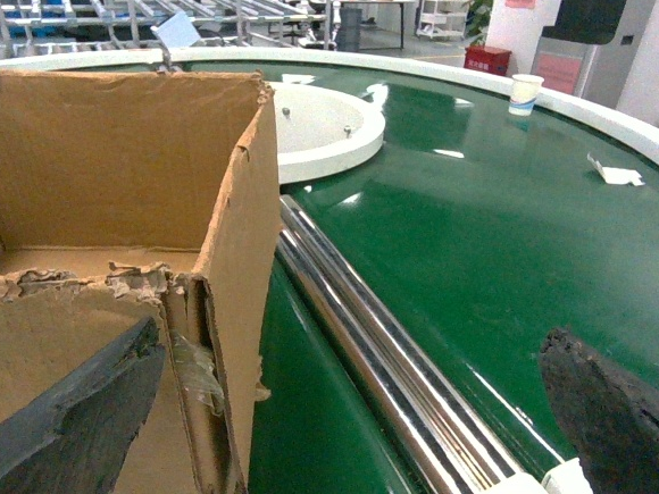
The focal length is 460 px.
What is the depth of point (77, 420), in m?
0.072
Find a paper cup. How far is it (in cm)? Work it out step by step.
Location: (525, 92)
Edges: (522, 115), (528, 75)
Size in the image = sqrt((528 - 522)^2 + (115 - 75)^2) = 40 px
Physical size: about 9.4 cm
Distance from the camera = focal length * physical size / size in the image = 460 * 9.4 / 40 = 108.1 cm
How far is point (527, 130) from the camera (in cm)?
102.4
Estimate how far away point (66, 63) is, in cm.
143.1
